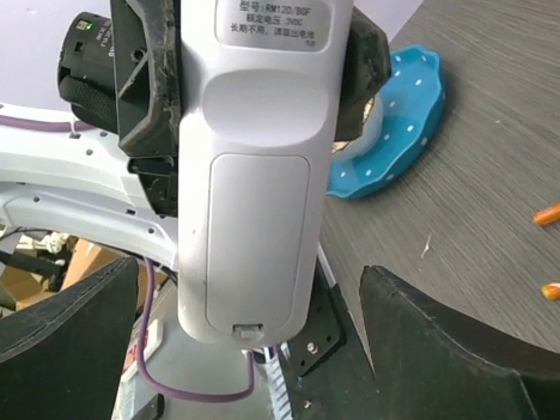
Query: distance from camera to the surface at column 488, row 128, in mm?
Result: It's about 418 millimeters away.
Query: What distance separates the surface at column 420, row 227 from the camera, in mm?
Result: Its depth is about 431 millimeters.
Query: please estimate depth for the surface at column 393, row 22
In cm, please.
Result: It's about 66.6 centimeters away.
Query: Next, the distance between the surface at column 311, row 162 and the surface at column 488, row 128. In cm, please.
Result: I'd say 34.1 centimeters.
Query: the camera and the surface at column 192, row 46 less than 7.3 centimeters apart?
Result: No.
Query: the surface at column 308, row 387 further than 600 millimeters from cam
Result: No.
